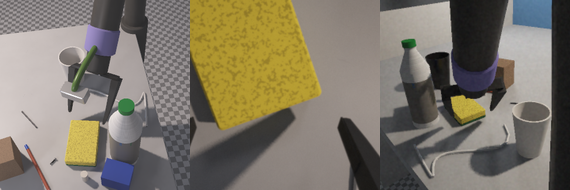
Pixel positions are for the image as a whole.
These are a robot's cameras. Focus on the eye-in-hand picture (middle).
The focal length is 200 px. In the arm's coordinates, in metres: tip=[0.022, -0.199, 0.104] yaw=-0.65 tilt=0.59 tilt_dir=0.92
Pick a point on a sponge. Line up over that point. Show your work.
Sponge: at (246, 56)
Going straight down, the gripper lands at: (266, 114)
Gap right in the picture ≈ -0.013 m
Gap up in the picture ≈ 0.042 m
Picture right, in the arm's axes = (cos(yaw), sin(yaw)) = (cos(-0.65), sin(-0.65)) = (0.796, -0.605)
Picture up, in the arm's axes = (-sin(yaw), cos(yaw)) = (0.605, 0.796)
Move = gap right × picture right + gap up × picture up = -0.013 × (0.796, -0.605) + 0.042 × (0.605, 0.796) = (0.015, 0.041) m
New position = tip + move = (0.022, -0.199) + (0.015, 0.041) = (0.037, -0.158) m
Distance to move = √(0.015² + 0.041²) = 0.044 m
Lined up before moving (within 0.02 m)? 0.044 ≥ 0.02, so no
